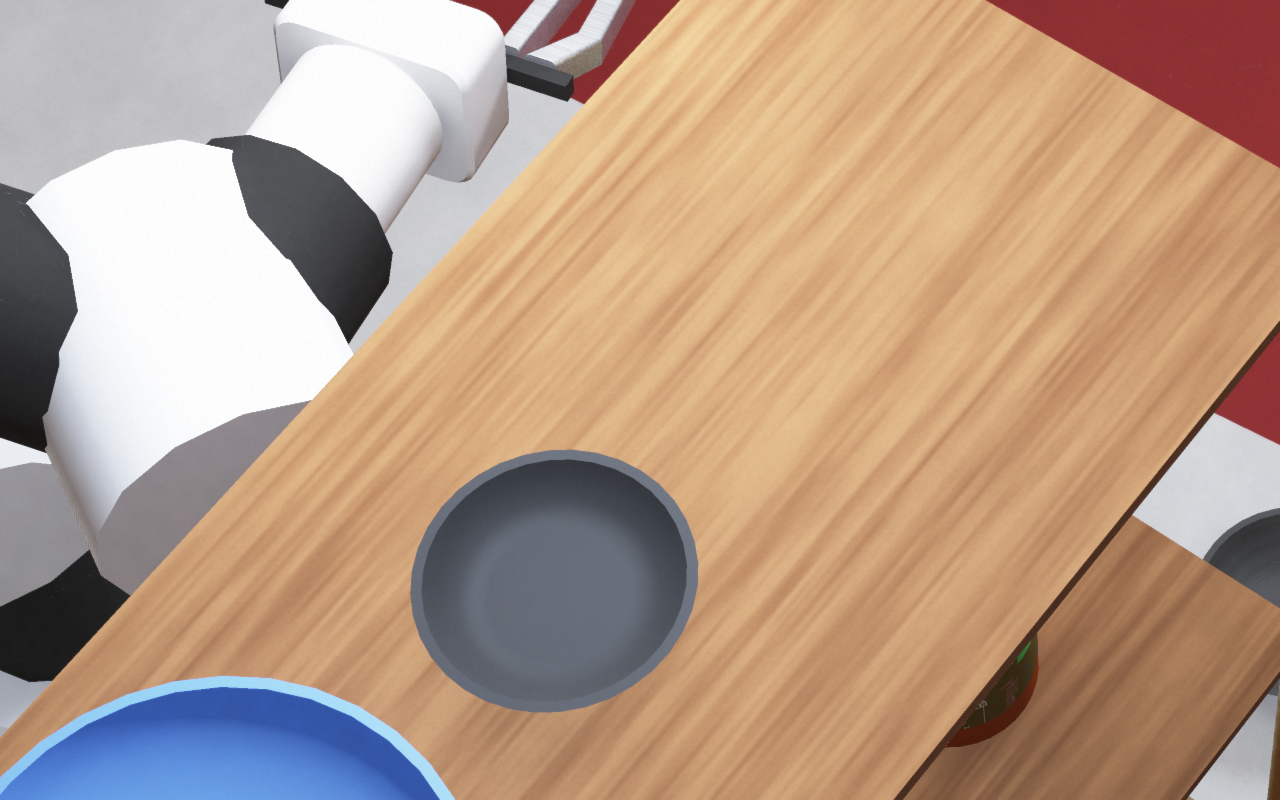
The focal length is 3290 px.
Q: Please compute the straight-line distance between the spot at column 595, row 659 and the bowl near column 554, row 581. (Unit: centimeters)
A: 2.6 cm.
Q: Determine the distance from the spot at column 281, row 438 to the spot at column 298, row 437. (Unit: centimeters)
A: 0.5 cm.
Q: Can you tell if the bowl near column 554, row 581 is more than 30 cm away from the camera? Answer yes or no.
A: Yes.
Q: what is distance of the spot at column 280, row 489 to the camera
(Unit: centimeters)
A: 89.6 cm.
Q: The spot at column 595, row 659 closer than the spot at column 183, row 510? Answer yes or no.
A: Yes.
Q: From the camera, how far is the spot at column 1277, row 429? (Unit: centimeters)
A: 220.9 cm.
